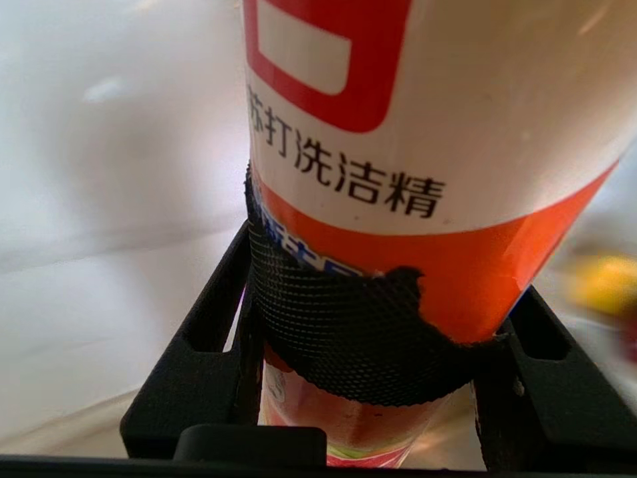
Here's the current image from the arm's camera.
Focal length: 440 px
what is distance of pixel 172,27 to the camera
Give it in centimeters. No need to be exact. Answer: Around 29 cm.
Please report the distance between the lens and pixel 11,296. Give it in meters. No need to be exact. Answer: 0.38 m.
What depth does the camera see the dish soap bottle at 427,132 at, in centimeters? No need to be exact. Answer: Around 5 cm.
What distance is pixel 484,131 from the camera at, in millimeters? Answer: 51 mm.
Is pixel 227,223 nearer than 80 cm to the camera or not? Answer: yes
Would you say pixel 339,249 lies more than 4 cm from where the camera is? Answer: yes
